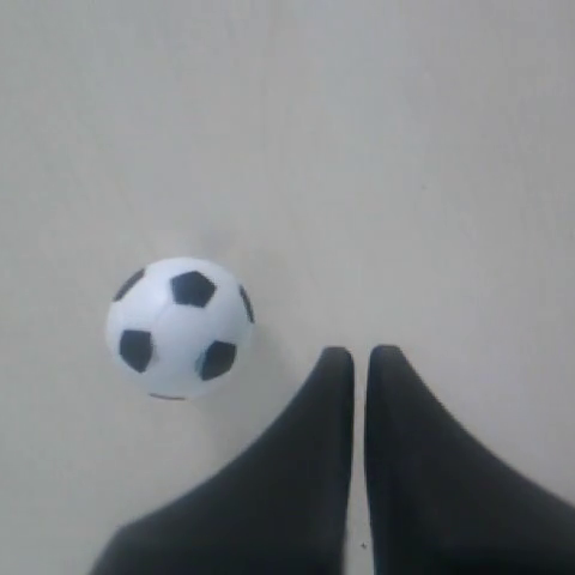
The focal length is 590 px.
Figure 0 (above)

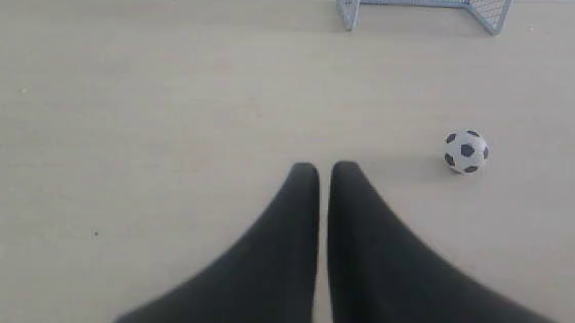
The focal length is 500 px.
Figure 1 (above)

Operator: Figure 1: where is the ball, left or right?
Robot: Right.
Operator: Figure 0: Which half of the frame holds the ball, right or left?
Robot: Left.
